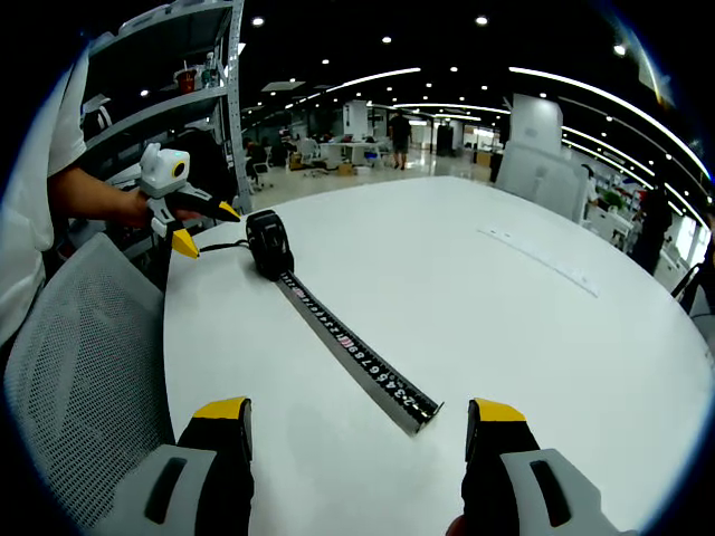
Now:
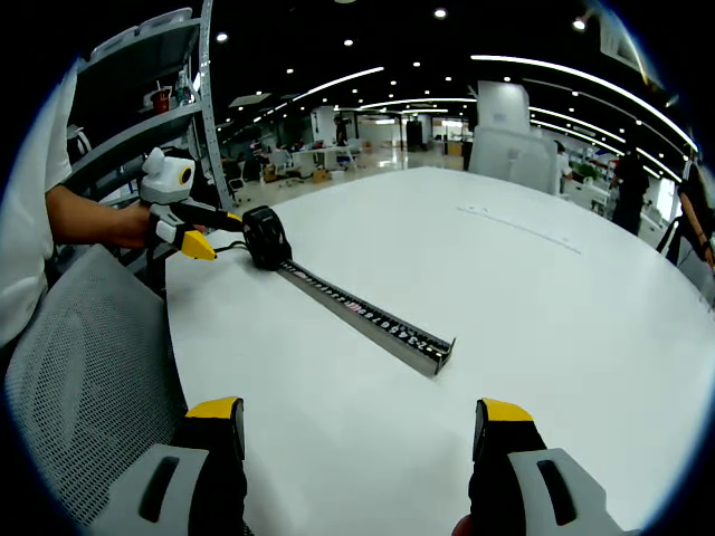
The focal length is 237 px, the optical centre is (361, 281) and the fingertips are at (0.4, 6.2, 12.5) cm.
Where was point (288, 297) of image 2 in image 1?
[283, 313]
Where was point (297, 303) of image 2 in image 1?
[290, 323]
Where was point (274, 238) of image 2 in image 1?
[275, 247]
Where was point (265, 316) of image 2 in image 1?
[256, 332]
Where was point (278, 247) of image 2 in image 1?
[281, 256]
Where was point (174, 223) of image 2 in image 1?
[165, 221]
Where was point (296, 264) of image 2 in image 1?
[296, 278]
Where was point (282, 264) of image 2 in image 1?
[282, 275]
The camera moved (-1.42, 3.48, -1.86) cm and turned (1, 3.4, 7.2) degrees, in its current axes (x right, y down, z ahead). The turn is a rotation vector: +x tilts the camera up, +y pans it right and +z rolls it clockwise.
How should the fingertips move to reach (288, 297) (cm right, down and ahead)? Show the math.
Match in image 1: (283, 313)
Lens distortion: small
Corrected for the turn = (283, 313) rotated by (-1, -3.4, -7.2) degrees = (272, 329)
Parallax in y = 329 - 297 = 32 px
Pixels from centre = 329 - 281 = 48 px
Depth = (focal length * move down - pixels from centre * move ahead) / parallax = (237 * 3.48 - 48 * (-1.86)) / 32 = (824.76 - (-89.28)) / 32 = 914.04 / 32 = 28.6 cm
Right of the camera ~ -9.1 cm
Down from the camera ~ 2.0 cm
From the fingertips = (right, down, depth) - fingertips = (-9.1, 2.0, 28.6) - (0.4, 6.2, 12.5) = (-9.5, -4.2, 16.1) cm
If I closed now, would that point be between the fingertips? no
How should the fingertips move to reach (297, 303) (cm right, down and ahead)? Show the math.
Match in image 1: (290, 323)
Lens distortion: small
Corrected for the turn = (290, 323) rotated by (-1, -3.4, -7.2) degrees = (280, 338)
Parallax in y = 338 - 303 = 35 px
Pixels from centre = 338 - 281 = 57 px
Depth = (focal length * move down - pixels from centre * move ahead) / parallax = (237 * 3.48 - 57 * (-1.86)) / 35 = (824.76 - (-106.02)) / 35 = 930.78 / 35 = 26.6 cm
Right of the camera ~ -7.4 cm
Down from the camera ~ 2.5 cm
From the fingertips = (right, down, depth) - fingertips = (-7.4, 2.5, 26.6) - (0.4, 6.2, 12.5) = (-7.8, -3.7, 14.1) cm
If I closed now, would that point be between the fingertips? no
